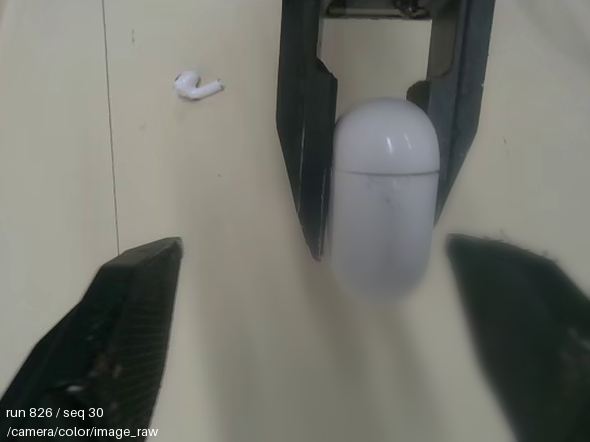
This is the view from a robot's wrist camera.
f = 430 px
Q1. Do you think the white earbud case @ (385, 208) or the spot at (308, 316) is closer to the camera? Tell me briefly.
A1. The nearer one is the white earbud case @ (385, 208).

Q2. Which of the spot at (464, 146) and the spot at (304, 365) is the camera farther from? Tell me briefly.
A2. The farther one is the spot at (304, 365).

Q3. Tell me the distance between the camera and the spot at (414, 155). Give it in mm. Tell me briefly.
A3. 90 millimetres.

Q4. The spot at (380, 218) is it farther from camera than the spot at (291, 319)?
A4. no

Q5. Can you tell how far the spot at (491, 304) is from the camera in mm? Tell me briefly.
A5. Approximately 83 millimetres.

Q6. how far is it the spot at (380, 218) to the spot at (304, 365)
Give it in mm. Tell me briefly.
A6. About 126 millimetres, straight-line.

